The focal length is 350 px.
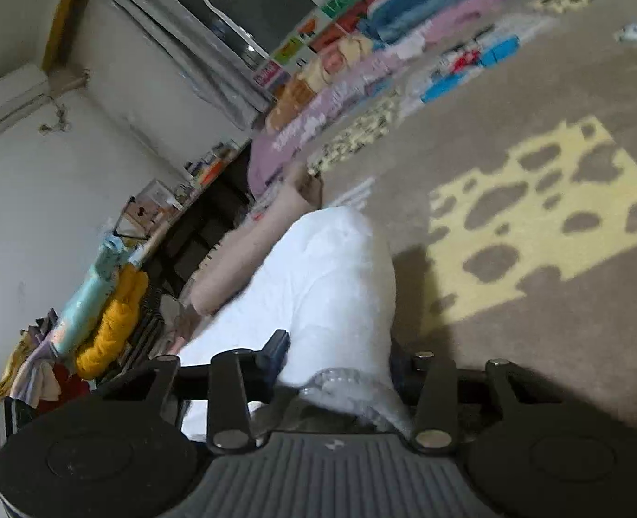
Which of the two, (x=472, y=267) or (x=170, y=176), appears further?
(x=170, y=176)

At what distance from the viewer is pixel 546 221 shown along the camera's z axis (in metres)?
0.164

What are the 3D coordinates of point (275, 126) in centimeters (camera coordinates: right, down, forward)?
(-18.6, -56.4, 139.3)

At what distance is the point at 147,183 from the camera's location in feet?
6.983

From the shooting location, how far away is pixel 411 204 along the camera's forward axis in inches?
12.22

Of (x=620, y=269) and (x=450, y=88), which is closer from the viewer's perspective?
(x=620, y=269)

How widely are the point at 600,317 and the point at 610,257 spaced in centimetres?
3.2

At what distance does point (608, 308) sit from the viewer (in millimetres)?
103

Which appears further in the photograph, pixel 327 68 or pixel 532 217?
pixel 327 68

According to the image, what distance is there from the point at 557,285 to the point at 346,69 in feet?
3.966

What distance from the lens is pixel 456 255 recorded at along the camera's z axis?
214mm

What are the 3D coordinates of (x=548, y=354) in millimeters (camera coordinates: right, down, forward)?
(96, 41, 118)

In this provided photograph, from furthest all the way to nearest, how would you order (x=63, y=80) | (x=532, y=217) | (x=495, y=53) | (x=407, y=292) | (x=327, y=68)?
(x=63, y=80) > (x=327, y=68) > (x=495, y=53) > (x=407, y=292) > (x=532, y=217)

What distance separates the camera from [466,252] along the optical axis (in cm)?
20.7

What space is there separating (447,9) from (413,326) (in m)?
1.071

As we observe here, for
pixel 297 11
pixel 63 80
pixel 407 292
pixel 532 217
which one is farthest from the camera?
pixel 63 80

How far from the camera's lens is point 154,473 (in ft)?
0.143

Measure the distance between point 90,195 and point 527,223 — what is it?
7.467 ft

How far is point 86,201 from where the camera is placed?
175.8 cm

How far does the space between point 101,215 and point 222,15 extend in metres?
1.354

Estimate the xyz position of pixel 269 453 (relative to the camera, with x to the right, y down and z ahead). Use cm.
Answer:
(-0.9, 3.4, 5.4)

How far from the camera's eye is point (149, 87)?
1800mm

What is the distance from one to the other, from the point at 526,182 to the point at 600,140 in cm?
6.3
